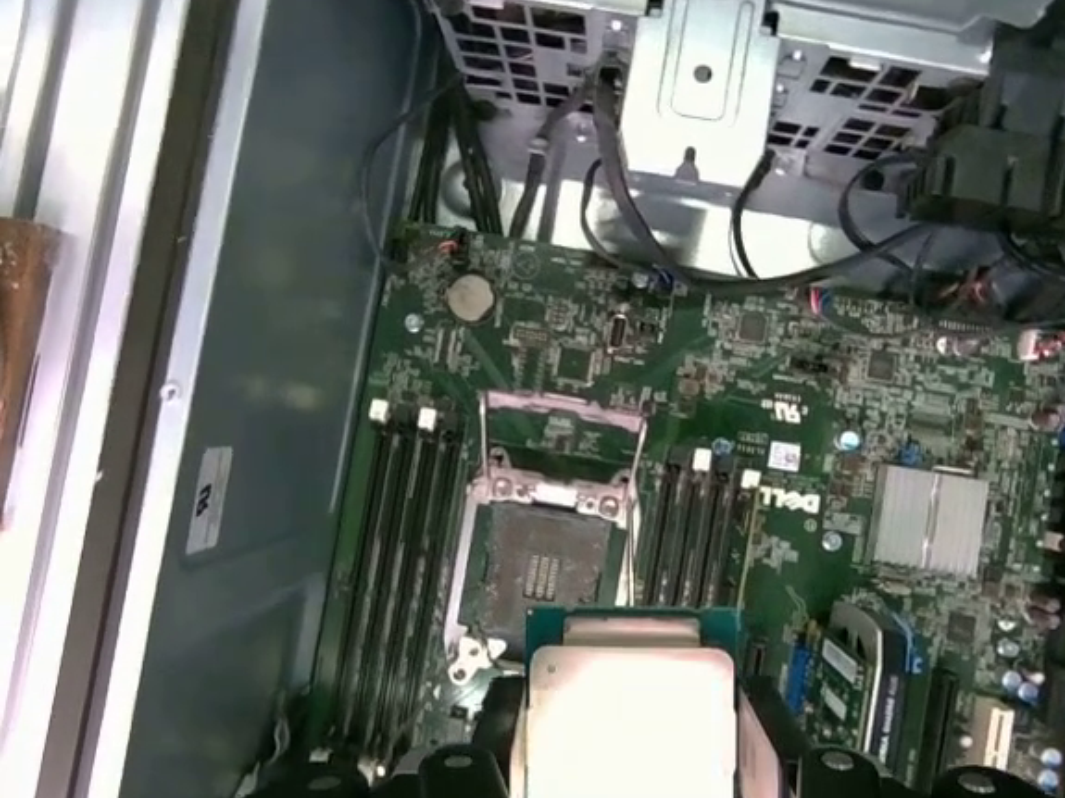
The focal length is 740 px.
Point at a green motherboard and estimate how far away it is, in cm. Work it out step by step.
Location: (701, 458)
Opposite edges: (345, 491), (1041, 524)
Size in the image = sqrt((1041 - 345)^2 + (524 - 491)^2) = 697 px
Actual size: about 30.2 cm
Depth = focal length * actual size / size in the image = 740 * 30.2 / 697 = 32.1 cm
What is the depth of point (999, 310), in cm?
31.5
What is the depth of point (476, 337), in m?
0.321
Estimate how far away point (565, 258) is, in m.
0.323
